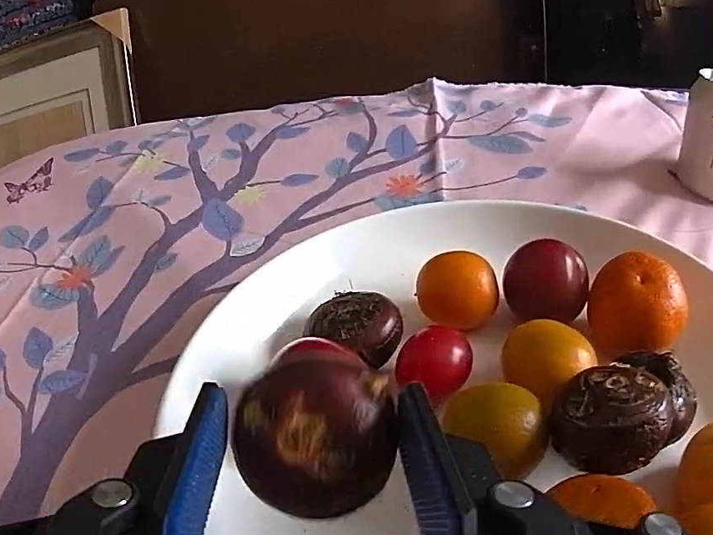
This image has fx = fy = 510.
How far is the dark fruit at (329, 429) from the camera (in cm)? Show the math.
Real span: about 3.6 cm
Opposite edges: (230, 436), (394, 425)
Apparent span = sqrt((394 - 230)^2 + (436 - 425)^2) = 164 px
Distance = focal length * real span / apparent span = 510 * 3.6 / 164 = 11.2 cm
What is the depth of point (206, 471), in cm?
9.5
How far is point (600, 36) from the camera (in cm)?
82.9
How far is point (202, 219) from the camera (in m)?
0.338
